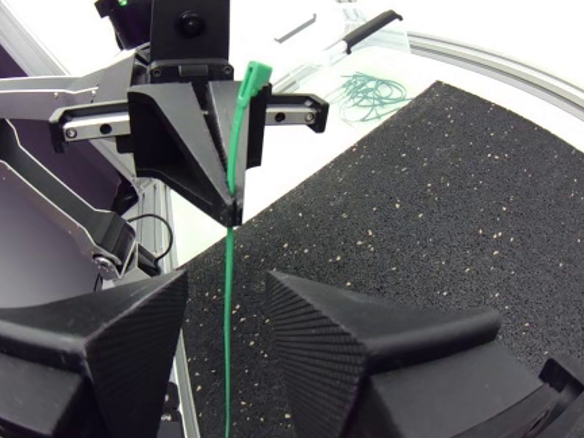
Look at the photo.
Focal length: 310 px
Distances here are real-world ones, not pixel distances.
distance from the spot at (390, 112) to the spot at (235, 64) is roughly 42.3 centimeters
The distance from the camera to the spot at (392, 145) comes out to 44.8 centimeters.
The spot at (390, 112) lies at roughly 50.3 centimeters from the camera.
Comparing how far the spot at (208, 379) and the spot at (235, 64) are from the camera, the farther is the spot at (235, 64).
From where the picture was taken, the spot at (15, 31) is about 38.4 centimeters away.
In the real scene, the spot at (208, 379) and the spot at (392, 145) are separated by 41.6 centimeters, point to point.
